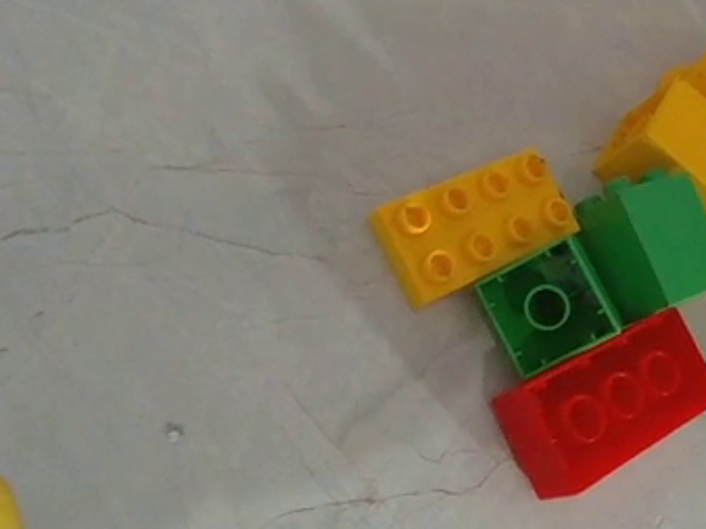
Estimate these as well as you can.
For the red brick at (615,400) to get to the long yellow brick at (473,222), it must be dragged across the image to the left.
The way the long yellow brick at (473,222) must go, vertically in the frame, to land at the red brick at (615,400) is down.
